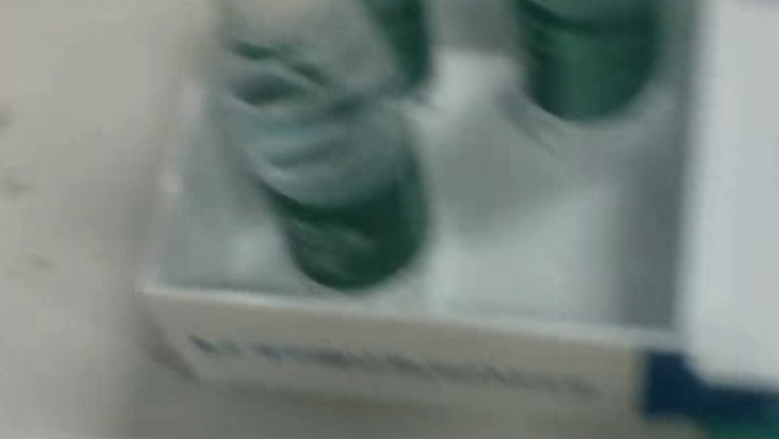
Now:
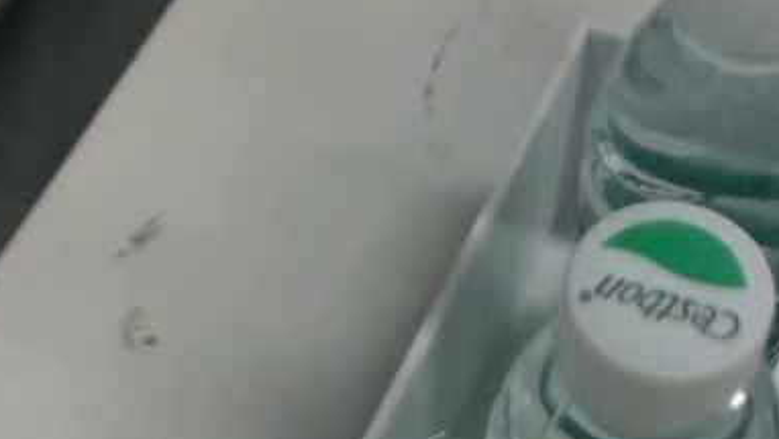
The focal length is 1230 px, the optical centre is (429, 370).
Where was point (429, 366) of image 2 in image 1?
[205, 115]
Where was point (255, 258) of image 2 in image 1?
[82, 112]
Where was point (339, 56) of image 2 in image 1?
out of view
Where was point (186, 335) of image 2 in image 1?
[46, 175]
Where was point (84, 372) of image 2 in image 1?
out of view
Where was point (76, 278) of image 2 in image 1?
out of view
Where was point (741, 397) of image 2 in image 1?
out of view
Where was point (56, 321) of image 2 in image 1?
out of view
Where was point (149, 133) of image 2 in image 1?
out of view
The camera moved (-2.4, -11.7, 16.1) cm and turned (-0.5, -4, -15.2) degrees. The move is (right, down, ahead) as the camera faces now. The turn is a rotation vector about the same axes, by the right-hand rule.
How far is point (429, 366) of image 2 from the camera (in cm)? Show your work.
In image 1: (205, 115)
Lens distortion: small
Corrected for the turn = (205, 115) rotated by (0.5, 4, 15.2) degrees = (367, 68)
Disparity in y = 68 - 366 = -298 px
Pixels from centre = 68 - 370 = -302 px
Depth = (focal length * move down - pixels from centre * move ahead) / disparity = (1230 * (-11.7) - (-302) * 16.1) / (-298) = (-14391 - (-4862.2)) / (-298) = -9528.8 / (-298) = 32.0 cm
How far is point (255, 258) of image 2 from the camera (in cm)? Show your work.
In image 1: (82, 112)
Lens distortion: small
Corrected for the turn = (82, 112) rotated by (0.5, 4, 15.2) degrees = (251, 35)
Disparity in y = 35 - 258 = -223 px
Pixels from centre = 35 - 370 = -335 px
Depth = (focal length * move down - pixels from centre * move ahead) / disparity = (1230 * (-11.7) - (-335) * 16.1) / (-223) = (-14391 - (-5393.5)) / (-223) = -8997.5 / (-223) = 40.3 cm
